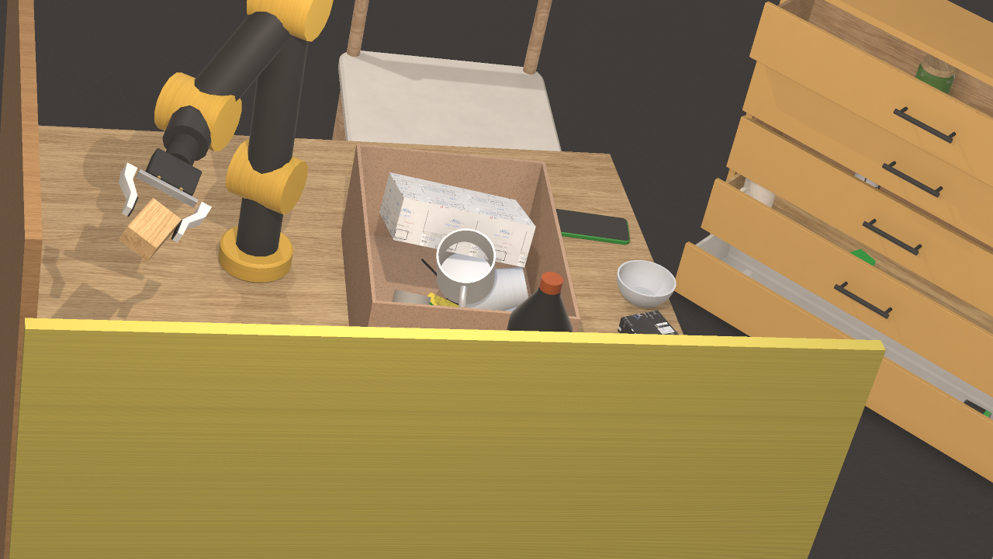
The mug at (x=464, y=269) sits 3.12 meters from the camera.
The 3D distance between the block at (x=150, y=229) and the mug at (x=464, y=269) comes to 0.54 meters.
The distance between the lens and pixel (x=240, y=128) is 4.94 meters.
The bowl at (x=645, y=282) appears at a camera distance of 3.37 meters.
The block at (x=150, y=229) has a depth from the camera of 2.78 meters.
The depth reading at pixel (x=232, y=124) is 2.99 meters.
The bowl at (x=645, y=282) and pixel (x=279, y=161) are 0.65 meters apart.
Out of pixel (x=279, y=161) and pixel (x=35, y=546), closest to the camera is pixel (x=35, y=546).
